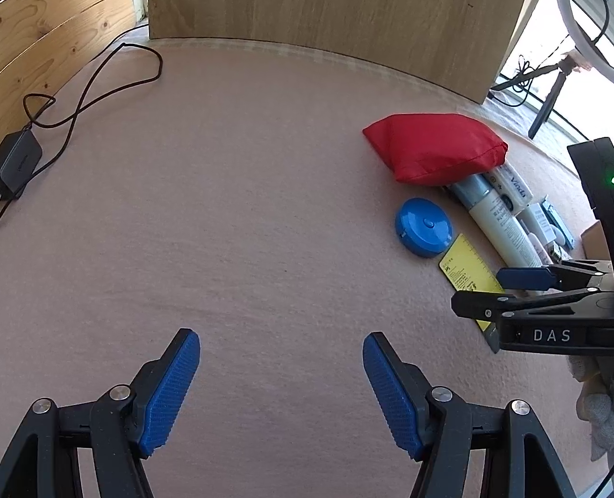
point [511, 130] farther than point [454, 306] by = 7.1 inches.
point [530, 277] farther than point [398, 409] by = 4.4 inches.
point [388, 310] farther than point [134, 342] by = 1.6 inches.
lens-to-point [280, 474] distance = 5.4 inches.
